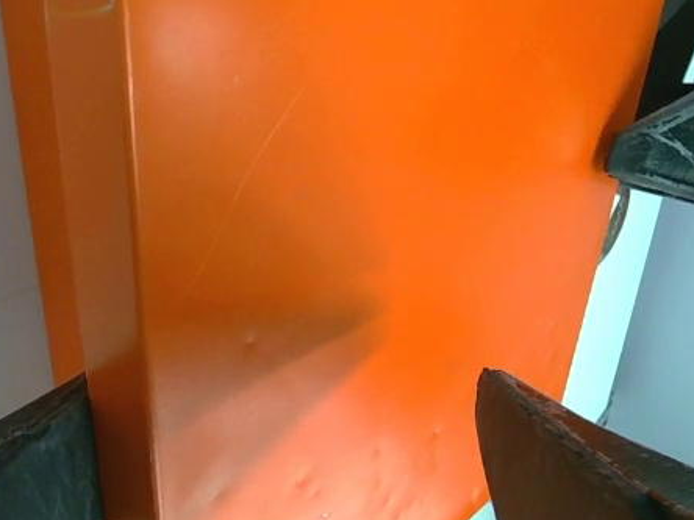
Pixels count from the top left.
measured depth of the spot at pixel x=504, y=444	13.0 centimetres
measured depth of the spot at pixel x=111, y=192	10.2 centimetres
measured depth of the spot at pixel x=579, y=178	23.3 centimetres
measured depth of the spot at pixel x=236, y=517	14.1 centimetres
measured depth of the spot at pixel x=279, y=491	15.1 centimetres
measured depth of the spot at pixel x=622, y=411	89.0 centimetres
